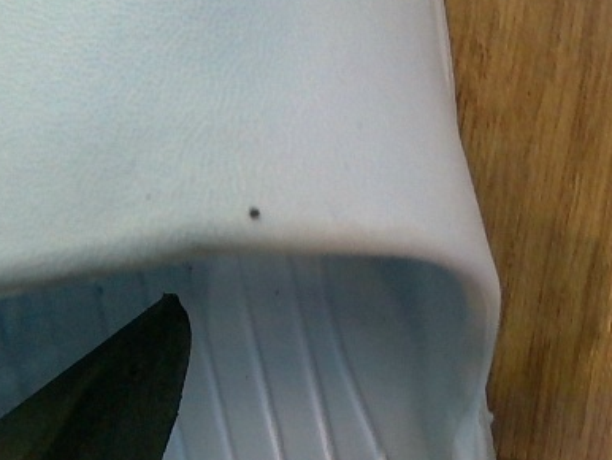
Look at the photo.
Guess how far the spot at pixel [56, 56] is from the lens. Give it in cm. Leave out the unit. 6.3
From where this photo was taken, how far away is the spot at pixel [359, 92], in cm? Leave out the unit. 6.9
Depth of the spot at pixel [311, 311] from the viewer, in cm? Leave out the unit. 11.7
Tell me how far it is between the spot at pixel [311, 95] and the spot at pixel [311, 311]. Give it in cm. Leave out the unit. 5.8
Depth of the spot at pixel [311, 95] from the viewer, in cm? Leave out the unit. 6.6
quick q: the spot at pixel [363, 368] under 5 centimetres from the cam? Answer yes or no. no
